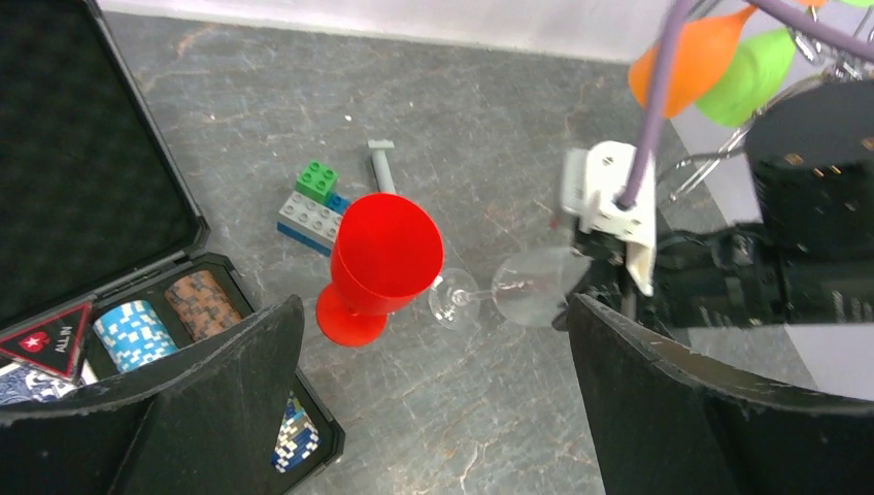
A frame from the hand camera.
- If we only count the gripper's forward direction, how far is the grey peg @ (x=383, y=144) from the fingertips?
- 357 mm
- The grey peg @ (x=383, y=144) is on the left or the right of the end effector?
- Left
